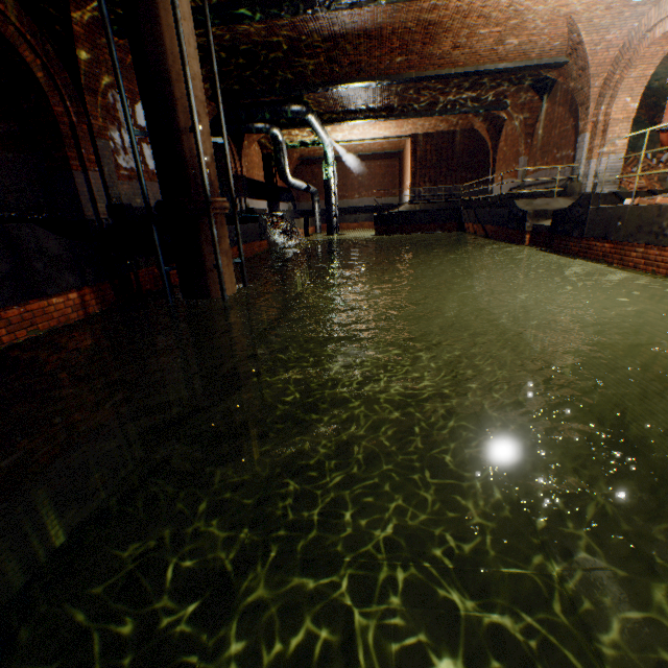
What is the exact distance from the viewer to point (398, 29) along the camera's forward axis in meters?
9.07

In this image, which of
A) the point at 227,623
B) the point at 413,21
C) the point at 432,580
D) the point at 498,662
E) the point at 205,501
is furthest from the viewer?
the point at 413,21

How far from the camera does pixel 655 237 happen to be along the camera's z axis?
5961 mm

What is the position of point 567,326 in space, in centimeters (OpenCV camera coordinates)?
(619, -21, 887)

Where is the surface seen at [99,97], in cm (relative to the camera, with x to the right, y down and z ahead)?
(-575, -580, 820)

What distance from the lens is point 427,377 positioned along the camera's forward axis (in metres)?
11.6

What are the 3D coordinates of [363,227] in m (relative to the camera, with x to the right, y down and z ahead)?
(2.65, -9.52, 29.72)

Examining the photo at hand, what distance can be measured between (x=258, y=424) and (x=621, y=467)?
7881 mm

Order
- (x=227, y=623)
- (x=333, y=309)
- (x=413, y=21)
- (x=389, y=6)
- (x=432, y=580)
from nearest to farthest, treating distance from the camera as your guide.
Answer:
(x=227, y=623), (x=432, y=580), (x=389, y=6), (x=413, y=21), (x=333, y=309)

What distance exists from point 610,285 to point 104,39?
12.5 m

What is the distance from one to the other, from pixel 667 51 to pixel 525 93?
5612 millimetres

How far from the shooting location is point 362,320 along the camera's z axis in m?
18.1

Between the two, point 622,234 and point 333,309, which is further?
point 333,309

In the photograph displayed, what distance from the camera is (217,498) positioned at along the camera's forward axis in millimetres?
6609

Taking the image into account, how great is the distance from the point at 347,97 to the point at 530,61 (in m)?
6.83

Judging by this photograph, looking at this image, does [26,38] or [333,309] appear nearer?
[26,38]

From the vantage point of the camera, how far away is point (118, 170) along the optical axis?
9.21 m

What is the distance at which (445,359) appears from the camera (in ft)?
41.1

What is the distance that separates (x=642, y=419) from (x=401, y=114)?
610 inches

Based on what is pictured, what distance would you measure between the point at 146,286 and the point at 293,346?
7289 mm

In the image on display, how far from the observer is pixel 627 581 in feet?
15.6

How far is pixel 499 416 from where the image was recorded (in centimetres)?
871
